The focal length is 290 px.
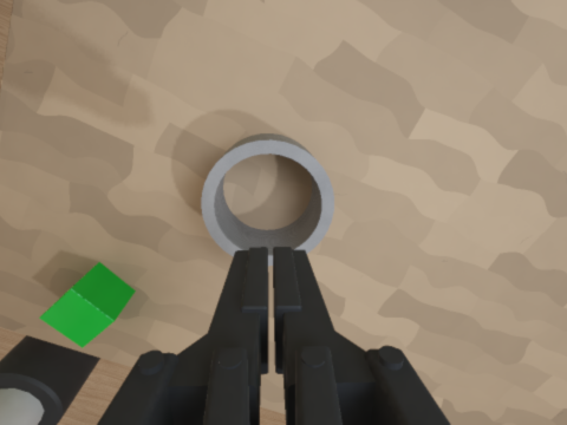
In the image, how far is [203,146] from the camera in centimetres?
23.5

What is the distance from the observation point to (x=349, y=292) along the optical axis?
0.958ft

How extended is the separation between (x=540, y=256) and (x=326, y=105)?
0.254 metres

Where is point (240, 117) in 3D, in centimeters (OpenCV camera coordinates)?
(-3.4, -7.5, 22.9)

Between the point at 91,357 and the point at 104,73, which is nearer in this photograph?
the point at 104,73

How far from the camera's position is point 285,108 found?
0.750ft

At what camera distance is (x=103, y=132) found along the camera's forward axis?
227 mm

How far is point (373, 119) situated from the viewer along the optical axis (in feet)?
0.773

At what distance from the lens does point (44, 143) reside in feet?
0.744

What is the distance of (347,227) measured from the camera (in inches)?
10.52

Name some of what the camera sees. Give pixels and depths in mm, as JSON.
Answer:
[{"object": "cube", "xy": [89, 305], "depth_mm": 231}]

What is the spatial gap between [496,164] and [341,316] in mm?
197

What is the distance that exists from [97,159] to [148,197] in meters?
0.049

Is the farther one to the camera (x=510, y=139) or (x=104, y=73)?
(x=510, y=139)

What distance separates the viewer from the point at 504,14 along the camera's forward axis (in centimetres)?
21.6

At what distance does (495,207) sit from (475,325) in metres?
0.132

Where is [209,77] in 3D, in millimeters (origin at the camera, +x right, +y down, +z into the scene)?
(-56, -102, 218)
